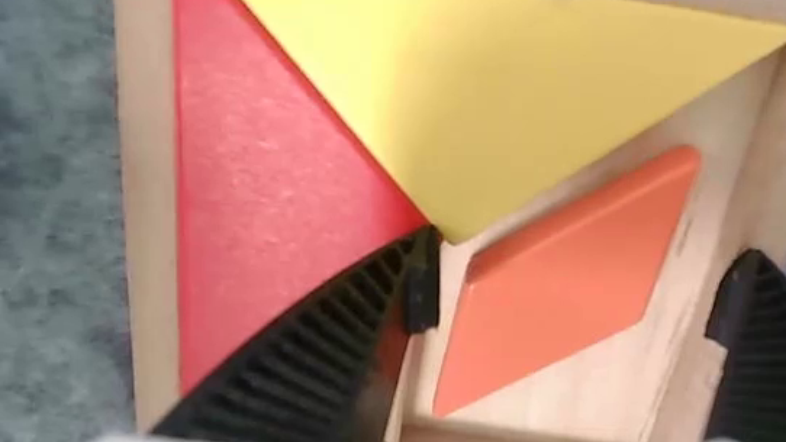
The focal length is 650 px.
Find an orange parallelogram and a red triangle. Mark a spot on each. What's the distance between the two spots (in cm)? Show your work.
Orange parallelogram: pixel (564, 274), depth: about 12.3 cm
Red triangle: pixel (261, 203), depth: about 11.9 cm
Difference across the image: about 5.7 cm
Depth difference = 12.3 - 11.9 = 0.4 cm
Straight-line distance = sqrt(difference across the image^2 + depth difference^2) = sqrt(5.7^2 + 0.4^2) = 5.7 cm
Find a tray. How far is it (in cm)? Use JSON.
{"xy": [138, 86], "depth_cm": 11.2}
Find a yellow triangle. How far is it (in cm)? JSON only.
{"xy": [479, 102], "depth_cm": 11.0}
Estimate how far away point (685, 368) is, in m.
0.137
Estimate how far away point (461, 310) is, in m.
0.127
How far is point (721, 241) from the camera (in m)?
0.126
